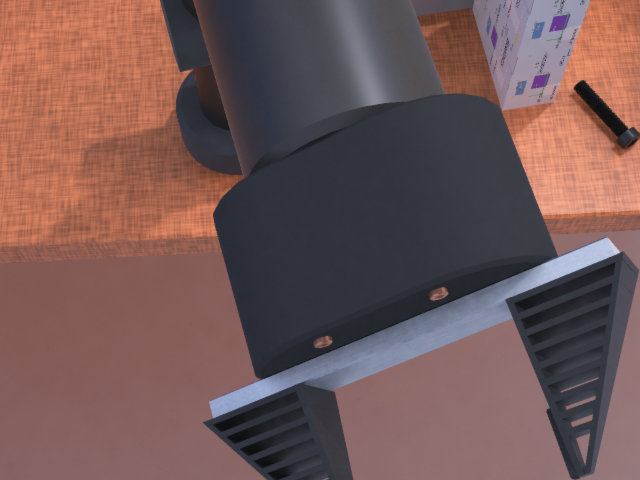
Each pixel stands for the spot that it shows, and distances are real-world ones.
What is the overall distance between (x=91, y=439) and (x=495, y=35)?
0.76 m

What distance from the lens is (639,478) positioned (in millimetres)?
1263

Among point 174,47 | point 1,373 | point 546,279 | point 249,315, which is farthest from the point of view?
point 1,373

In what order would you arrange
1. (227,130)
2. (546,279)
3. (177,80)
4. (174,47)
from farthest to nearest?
(177,80) → (227,130) → (174,47) → (546,279)

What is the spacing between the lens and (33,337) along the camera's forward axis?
133.7 centimetres

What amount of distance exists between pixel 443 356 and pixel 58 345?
1.528 ft

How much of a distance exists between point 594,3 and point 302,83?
0.56 m

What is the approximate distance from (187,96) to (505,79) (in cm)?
21.3

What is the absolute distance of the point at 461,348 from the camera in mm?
1329

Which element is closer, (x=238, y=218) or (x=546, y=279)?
(x=546, y=279)

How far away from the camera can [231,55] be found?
0.32 meters

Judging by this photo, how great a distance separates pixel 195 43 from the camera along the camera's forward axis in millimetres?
610

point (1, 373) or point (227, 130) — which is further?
point (1, 373)

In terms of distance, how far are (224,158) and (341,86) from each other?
1.401ft

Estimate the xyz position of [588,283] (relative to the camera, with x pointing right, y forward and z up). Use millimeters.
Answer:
(69, 285, -11)

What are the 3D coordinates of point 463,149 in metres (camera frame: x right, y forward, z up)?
(0.037, 0.287, 0.024)

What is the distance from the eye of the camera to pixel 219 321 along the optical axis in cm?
134.5

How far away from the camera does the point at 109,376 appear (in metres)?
1.32

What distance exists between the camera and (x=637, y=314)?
1346mm

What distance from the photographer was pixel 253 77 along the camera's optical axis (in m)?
0.31

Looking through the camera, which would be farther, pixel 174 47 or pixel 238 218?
pixel 174 47

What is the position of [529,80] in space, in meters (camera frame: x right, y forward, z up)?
(0.139, 0.731, 0.106)

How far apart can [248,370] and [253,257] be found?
1.03 m
